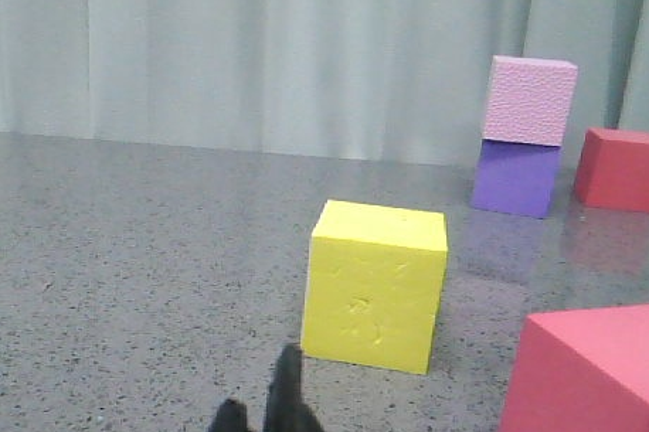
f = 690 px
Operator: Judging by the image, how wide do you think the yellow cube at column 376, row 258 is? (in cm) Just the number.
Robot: 5.9
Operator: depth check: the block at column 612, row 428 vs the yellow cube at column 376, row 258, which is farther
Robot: yellow cube
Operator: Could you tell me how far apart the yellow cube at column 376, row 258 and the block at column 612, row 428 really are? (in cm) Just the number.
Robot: 12.4
